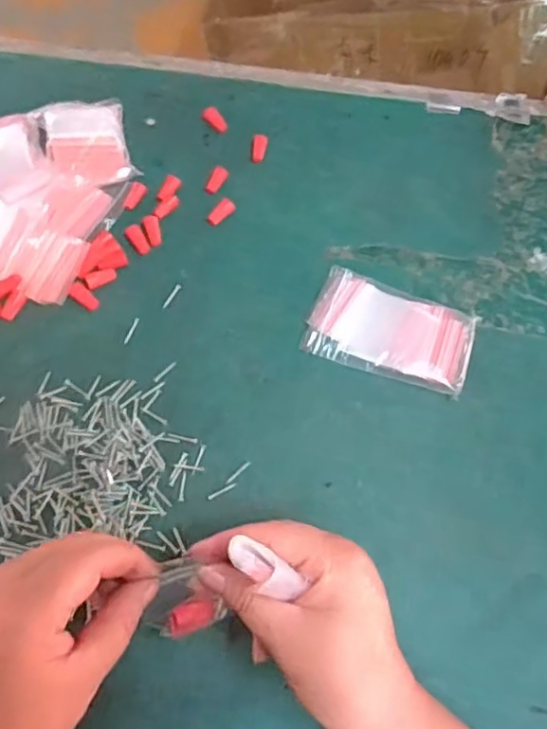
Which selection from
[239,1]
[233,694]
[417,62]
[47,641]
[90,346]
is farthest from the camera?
[239,1]

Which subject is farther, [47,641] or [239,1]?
[239,1]

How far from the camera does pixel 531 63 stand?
0.916m

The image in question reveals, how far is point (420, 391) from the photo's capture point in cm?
43.7

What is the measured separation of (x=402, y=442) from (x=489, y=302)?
0.136 m

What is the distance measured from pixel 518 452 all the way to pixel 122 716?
0.292 meters

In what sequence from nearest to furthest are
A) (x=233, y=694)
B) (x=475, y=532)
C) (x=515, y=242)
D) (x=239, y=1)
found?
(x=233, y=694) < (x=475, y=532) < (x=515, y=242) < (x=239, y=1)

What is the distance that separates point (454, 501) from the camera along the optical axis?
40.4 centimetres

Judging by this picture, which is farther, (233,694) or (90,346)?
(90,346)

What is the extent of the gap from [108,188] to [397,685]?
0.408 metres

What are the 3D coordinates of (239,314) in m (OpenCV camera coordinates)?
(-0.025, -0.037, 0.462)

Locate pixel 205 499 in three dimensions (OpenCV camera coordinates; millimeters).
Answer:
(-43, 87, 401)

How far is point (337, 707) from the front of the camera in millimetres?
280

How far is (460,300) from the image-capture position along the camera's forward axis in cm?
47.4

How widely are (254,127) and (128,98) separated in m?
0.120

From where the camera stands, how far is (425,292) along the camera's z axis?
0.477 metres

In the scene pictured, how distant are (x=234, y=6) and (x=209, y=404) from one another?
1.194 metres

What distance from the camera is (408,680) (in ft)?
0.974

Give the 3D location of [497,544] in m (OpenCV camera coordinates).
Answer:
(0.144, 0.115, 0.393)

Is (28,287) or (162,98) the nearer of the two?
(28,287)

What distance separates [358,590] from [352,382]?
17.4 centimetres

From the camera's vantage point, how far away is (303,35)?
3.277 feet

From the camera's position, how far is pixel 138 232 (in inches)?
19.18
